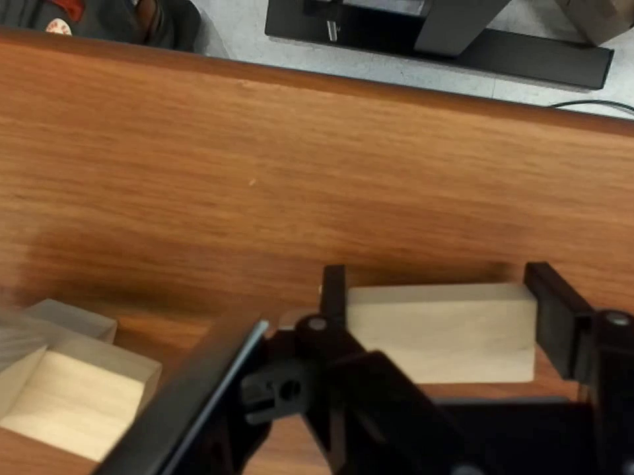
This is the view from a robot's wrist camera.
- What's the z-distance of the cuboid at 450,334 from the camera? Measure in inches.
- Close to 6.0 in.
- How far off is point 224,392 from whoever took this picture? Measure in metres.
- Around 0.097 m.
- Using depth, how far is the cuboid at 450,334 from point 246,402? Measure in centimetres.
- Somewhere around 7.1 cm.
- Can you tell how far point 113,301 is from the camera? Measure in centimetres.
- Roughly 18.4 cm.
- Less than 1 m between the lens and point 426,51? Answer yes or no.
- yes
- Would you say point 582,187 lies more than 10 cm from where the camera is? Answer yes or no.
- yes
